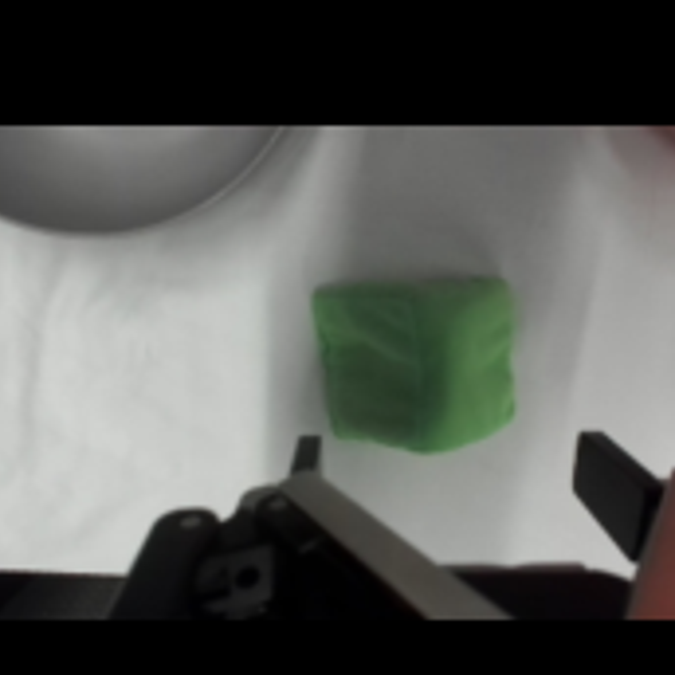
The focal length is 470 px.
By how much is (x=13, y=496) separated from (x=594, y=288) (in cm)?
34.2

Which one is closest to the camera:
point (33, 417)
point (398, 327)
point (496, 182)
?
point (398, 327)

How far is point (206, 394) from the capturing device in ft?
0.85

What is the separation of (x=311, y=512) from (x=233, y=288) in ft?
0.56

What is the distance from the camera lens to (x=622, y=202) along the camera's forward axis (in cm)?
23.5

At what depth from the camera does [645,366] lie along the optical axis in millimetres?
251

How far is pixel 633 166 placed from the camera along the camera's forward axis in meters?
0.23

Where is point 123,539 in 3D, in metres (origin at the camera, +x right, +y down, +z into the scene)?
(-0.128, 0.121, 0.279)

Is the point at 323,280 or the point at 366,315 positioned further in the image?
the point at 323,280

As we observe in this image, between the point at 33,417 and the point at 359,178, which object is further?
the point at 33,417

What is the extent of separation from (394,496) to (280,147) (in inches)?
7.72

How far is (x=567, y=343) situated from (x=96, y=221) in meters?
0.23

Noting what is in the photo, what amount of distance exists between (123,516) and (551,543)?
0.26 m

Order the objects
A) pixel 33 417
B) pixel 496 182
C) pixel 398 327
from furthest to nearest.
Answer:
pixel 33 417
pixel 496 182
pixel 398 327

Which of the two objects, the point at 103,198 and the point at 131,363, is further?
the point at 131,363

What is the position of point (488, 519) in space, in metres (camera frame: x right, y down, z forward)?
(0.090, 0.109, 0.272)

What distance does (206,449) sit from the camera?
0.27m

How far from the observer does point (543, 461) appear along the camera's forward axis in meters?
0.26

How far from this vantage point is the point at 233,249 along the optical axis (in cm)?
24.5

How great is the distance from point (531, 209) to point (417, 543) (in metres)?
0.20

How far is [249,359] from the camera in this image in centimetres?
25.6

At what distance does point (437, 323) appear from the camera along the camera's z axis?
0.672 feet

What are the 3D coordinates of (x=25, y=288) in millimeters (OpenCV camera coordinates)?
(-158, -24, 251)
